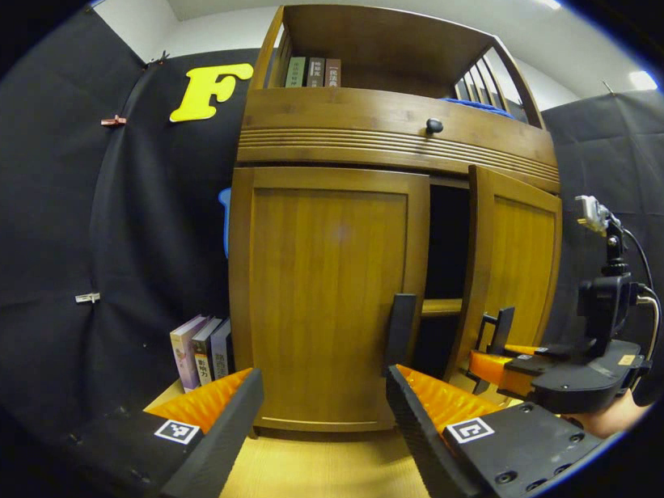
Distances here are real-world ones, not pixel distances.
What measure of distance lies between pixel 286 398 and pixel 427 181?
468 mm

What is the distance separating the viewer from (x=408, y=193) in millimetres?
348

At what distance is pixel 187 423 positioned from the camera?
72mm

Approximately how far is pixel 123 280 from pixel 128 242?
0.546 ft

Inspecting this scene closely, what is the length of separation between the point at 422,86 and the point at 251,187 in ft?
2.63

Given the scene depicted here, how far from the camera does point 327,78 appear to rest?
0.55 metres

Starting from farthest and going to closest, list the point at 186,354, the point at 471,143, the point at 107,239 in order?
the point at 107,239
the point at 186,354
the point at 471,143

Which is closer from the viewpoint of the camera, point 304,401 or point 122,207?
point 304,401

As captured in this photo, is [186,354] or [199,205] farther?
[199,205]

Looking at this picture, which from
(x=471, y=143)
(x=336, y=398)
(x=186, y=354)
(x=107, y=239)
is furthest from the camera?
(x=107, y=239)

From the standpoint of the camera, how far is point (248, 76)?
736 mm

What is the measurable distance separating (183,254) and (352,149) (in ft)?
2.31

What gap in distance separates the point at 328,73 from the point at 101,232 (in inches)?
36.87

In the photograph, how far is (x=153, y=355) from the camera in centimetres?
77.4

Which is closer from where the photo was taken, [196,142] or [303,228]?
[303,228]

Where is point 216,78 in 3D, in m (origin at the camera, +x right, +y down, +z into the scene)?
(-0.438, -0.746, 0.716)

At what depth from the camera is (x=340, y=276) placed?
14.17 inches

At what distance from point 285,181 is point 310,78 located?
0.45 meters

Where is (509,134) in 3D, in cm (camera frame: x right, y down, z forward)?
(31.6, -22.9, 33.5)

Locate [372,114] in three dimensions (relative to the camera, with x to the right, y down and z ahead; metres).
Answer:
(0.063, -0.232, 0.341)

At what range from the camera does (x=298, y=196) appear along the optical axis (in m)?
0.35

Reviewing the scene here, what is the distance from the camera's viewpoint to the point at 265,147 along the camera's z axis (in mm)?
336

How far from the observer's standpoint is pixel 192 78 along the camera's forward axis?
69.2cm
